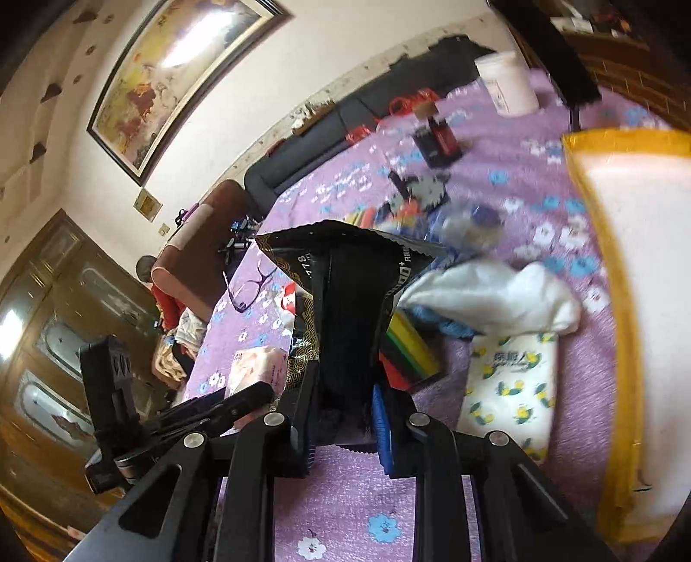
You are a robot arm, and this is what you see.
What is the true 3D distance from the black foil snack bag @ 345,294 to the lemon-print tissue pack @ 510,394? (Unit: cm) Leave out the unit. 10.2
Which lies at the greater depth: the black foil snack bag @ 345,294 or point 194,314? point 194,314
Camera-to-lemon-print tissue pack @ 510,394 range? (Unit: cm) Leave out the unit. 11.2
Please report the distance between the lens and point 264,113. (Unit: cm) Leave out the unit. 142.9
Tell me the distance from the viewpoint to point 303,287. (Unit: cm) Leave out the unit. 10.9
Relative to the camera, is point 455,279 nearer than point 325,372? (Y/N) N
